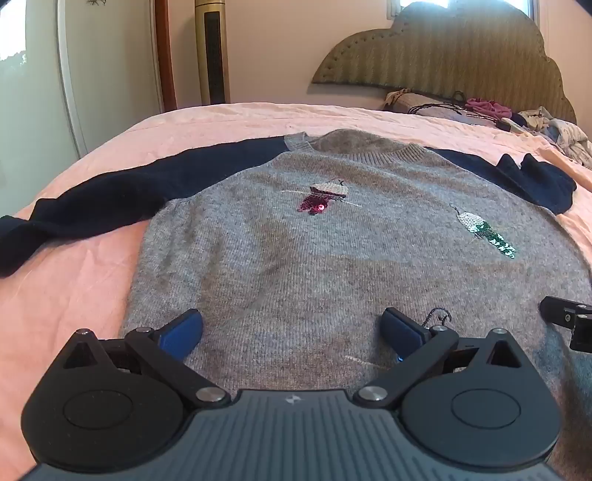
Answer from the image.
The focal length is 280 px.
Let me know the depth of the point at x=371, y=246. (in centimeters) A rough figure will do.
It's roughly 18 centimeters from the lens.
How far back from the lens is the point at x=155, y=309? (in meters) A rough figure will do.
It's 0.13 meters away.
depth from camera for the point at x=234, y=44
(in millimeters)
The depth is 985 millimeters.
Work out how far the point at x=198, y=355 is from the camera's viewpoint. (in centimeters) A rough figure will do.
Around 12 centimeters.
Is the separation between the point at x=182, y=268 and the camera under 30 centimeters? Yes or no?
yes
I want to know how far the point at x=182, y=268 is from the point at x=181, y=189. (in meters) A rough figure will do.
Approximately 0.09 meters.
